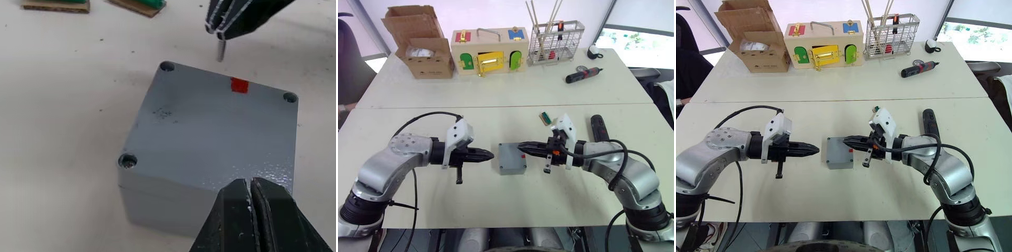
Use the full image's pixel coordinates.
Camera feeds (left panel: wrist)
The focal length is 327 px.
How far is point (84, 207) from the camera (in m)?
0.170
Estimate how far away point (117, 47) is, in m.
0.243
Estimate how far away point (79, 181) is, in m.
0.178
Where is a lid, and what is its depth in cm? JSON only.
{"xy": [209, 134], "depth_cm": 14.5}
